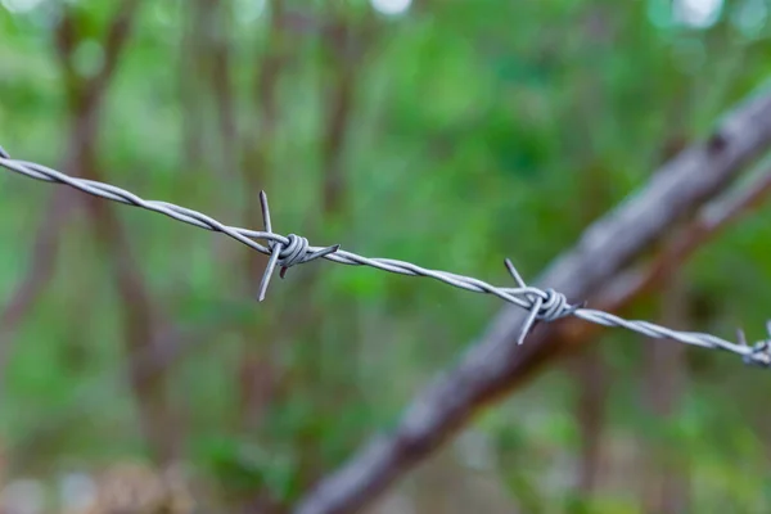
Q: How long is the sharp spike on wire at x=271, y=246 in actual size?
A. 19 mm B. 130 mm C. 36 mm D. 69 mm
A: C.
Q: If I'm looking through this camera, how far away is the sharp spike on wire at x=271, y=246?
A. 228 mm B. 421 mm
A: B.
